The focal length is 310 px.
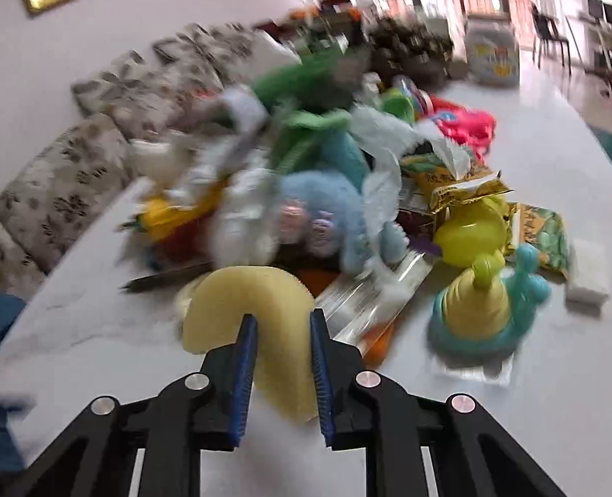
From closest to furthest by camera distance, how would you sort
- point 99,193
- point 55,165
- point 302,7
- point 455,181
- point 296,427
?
1. point 296,427
2. point 455,181
3. point 55,165
4. point 99,193
5. point 302,7

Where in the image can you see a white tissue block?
[587, 276]

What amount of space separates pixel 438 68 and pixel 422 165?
0.39m

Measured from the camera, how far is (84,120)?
3.905 feet

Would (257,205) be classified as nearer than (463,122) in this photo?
Yes

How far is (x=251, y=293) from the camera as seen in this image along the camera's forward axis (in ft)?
0.39

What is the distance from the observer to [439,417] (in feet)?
0.23

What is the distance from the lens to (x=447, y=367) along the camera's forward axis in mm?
178

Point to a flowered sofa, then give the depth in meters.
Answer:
(68, 184), 1.107 meters

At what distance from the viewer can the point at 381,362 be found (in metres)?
0.19

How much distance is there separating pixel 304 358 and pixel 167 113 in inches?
71.88

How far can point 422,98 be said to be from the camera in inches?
13.81

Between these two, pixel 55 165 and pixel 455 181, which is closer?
pixel 455 181

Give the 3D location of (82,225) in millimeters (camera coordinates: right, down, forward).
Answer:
(-1047, -110, 1192)

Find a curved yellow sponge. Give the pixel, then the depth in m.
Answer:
[260, 300], 0.117 m

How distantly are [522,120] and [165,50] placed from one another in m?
2.05

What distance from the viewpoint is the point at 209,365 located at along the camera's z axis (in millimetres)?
88

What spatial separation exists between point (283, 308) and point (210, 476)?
14.8 centimetres

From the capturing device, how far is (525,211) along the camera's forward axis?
0.23 m

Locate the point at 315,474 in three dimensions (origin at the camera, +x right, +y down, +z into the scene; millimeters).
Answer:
(8, 135, 151)
